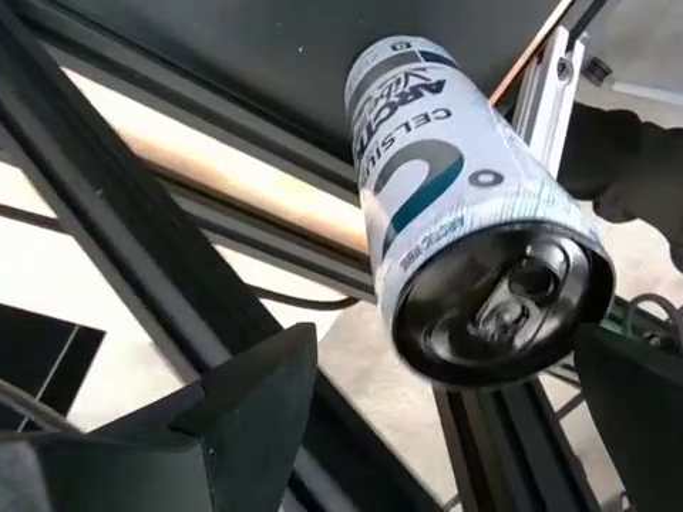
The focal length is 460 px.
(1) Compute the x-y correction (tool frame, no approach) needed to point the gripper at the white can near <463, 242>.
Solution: 0.2 cm to the right, 2.6 cm up
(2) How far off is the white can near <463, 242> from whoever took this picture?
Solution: ~9.6 cm
